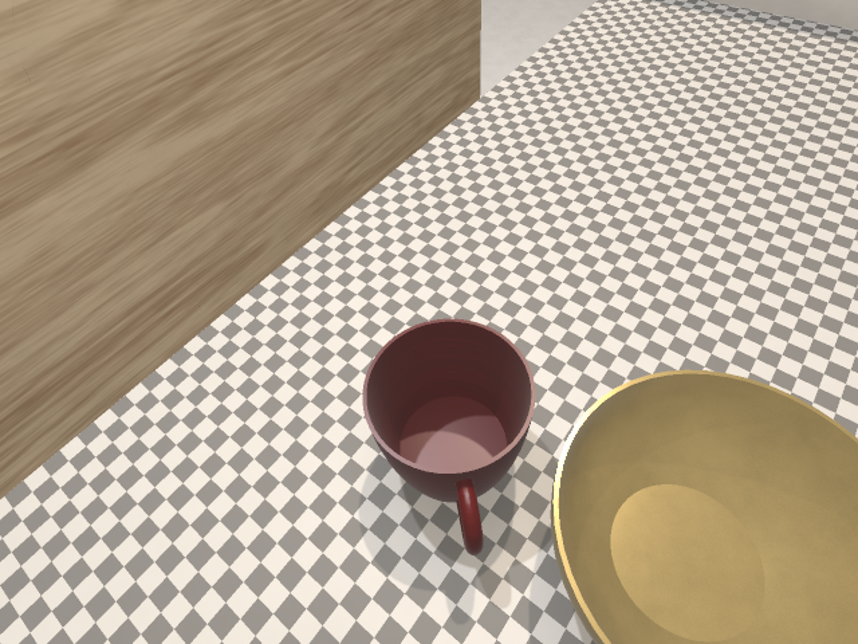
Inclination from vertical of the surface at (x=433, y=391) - 12 deg
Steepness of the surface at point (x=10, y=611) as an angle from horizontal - 0 deg
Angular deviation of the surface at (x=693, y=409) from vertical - 22 deg
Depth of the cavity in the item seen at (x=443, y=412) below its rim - 8.2 cm
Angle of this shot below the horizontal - 54 deg
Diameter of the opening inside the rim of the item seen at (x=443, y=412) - 9.2 cm
